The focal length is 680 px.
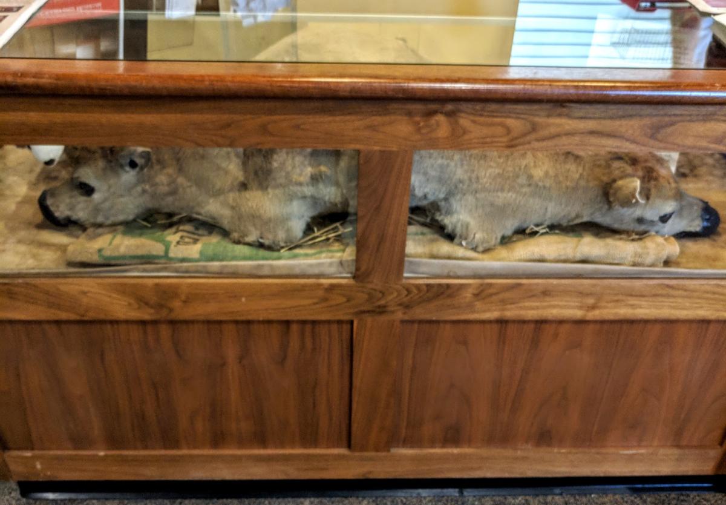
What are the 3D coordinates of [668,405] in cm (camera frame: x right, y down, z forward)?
(49, 24, 108)

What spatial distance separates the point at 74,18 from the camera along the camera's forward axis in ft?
2.89

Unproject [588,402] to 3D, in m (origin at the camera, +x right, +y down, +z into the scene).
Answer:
(0.36, 0.24, 1.07)

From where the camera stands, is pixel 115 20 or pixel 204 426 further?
pixel 204 426

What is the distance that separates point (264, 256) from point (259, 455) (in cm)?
38

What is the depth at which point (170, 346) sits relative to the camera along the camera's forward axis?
979 millimetres

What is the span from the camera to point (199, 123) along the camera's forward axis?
78cm

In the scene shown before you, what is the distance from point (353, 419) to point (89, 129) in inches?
22.9

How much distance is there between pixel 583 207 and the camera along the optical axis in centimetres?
96

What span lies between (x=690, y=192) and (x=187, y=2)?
77cm

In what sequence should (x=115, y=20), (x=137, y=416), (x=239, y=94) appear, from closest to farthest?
(x=239, y=94), (x=115, y=20), (x=137, y=416)

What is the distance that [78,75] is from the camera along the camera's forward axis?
736 millimetres

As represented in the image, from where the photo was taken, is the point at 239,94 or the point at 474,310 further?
the point at 474,310

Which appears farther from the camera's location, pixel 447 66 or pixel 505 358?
pixel 505 358

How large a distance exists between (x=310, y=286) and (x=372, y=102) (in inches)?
10.7

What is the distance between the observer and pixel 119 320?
0.94m

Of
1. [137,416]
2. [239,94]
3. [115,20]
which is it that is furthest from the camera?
[137,416]

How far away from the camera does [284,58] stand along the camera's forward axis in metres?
0.80

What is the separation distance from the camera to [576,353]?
39.8 inches

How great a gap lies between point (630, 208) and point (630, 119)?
0.65 feet

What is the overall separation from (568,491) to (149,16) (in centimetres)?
103

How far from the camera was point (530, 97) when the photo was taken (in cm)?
76

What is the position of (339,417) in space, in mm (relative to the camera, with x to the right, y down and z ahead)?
(-38, 263, 1080)
